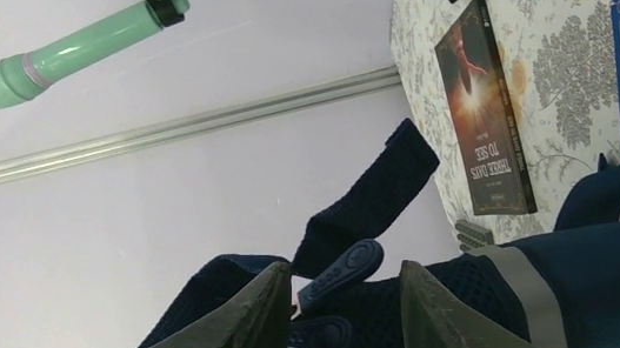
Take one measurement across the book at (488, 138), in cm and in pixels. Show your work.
True size: about 20.6 cm
Edges: (459, 17), (506, 213)
Size in the image = sqrt((506 - 459)^2 + (213 - 17)^2) = 202 px
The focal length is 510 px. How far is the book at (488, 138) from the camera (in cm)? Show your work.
Depth = focal length * true size / size in the image = 510 * 20.6 / 202 = 52.0 cm
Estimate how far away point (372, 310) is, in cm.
15.5
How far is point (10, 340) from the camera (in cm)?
89.8
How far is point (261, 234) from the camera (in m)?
0.943
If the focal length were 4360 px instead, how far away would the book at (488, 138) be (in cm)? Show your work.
Depth = focal length * true size / size in the image = 4360 * 20.6 / 202 = 444.6 cm
